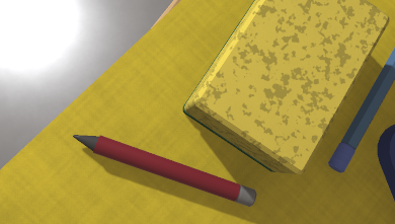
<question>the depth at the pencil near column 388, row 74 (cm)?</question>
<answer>26.0</answer>
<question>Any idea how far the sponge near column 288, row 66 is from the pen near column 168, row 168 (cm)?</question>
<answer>7.5</answer>
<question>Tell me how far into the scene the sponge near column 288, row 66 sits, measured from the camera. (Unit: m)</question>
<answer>0.217</answer>
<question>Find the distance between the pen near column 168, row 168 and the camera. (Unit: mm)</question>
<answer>236</answer>
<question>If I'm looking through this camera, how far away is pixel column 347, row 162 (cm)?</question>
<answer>25.1</answer>
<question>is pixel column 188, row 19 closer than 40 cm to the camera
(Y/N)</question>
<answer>Y.</answer>
